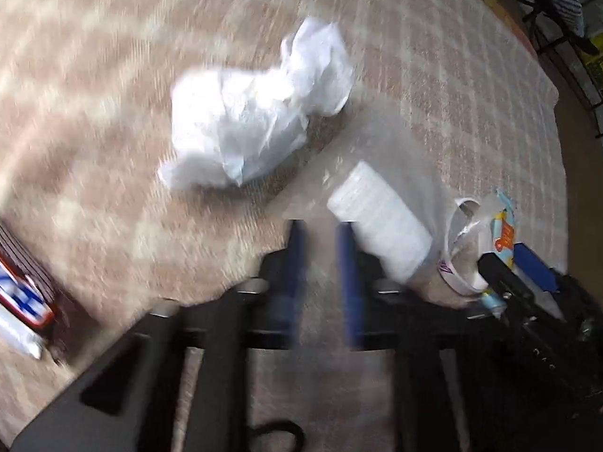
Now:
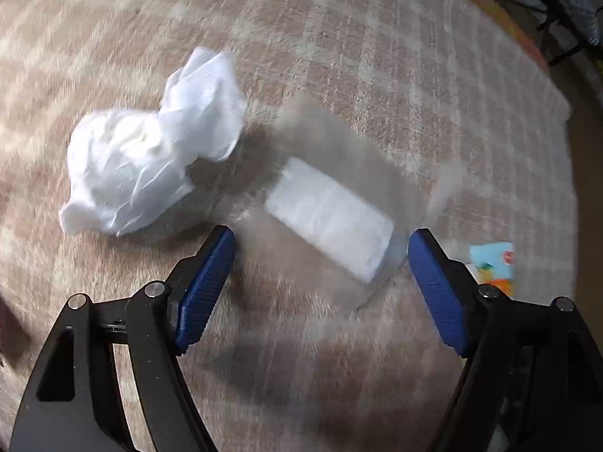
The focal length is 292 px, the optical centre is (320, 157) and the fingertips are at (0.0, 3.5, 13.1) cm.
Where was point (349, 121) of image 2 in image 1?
[399, 93]
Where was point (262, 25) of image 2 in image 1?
[323, 8]
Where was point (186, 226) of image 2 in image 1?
[281, 182]
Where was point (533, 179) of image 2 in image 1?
[531, 153]
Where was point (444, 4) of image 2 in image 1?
out of view
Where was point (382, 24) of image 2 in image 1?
[412, 14]
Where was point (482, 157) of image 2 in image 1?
[493, 130]
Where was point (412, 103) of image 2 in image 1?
[441, 81]
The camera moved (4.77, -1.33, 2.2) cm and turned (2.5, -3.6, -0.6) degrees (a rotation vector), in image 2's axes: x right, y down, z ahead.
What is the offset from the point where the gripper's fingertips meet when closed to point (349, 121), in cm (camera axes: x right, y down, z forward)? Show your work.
In image 1: (399, 93)
Lens distortion: small
With the camera's turn undone = (399, 93) rotated by (-2.5, 3.6, 0.6) degrees = (419, 106)
Shift in x = 419 - 349 = 70 px
Pixels from centre = 419 - 320 = 99 px
Depth = (focal length * move right - pixels from centre * move ahead) / shift = (292 * 4.77 - 99 * 2.2) / 70 = (1392.84 - 217.8) / 70 = 1175.04 / 70 = 16.8 cm
Right of the camera = (x - centre x) * depth / focal length = (349 - 320) * 16.8 / 292 = 1.7 cm
Down from the camera = (y - centre y) * depth / focal length = (121 - 157) * 16.8 / 292 = -2.1 cm
From the fingertips = (right, down, depth) - fingertips = (1.7, -2.1, 16.8) - (0.0, 3.5, 13.1) = (1.7, -5.6, 3.7) cm
If I closed now, would that point be between the fingertips? no
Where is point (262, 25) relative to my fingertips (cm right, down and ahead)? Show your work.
In image 1: (323, 8)
Lens distortion: large, but it has little effect on this depth
With the camera's turn undone = (323, 8) rotated by (-2.5, 3.6, 0.6) degrees = (343, 23)
Shift in x = 343 - 262 = 81 px
Pixels from centre = 343 - 320 = 23 px
Depth = (focal length * move right - pixels from centre * move ahead) / shift = (292 * 4.77 - 23 * 2.2) / 81 = (1392.84 - 50.6) / 81 = 1342.24 / 81 = 16.6 cm
Right of the camera ≈ -3.5 cm
Down from the camera ≈ -8.1 cm
From the fingertips = (right, down, depth) - fingertips = (-3.5, -8.1, 16.6) - (0.0, 3.5, 13.1) = (-3.5, -11.6, 3.5) cm
If I closed now, would that point be between the fingertips? no
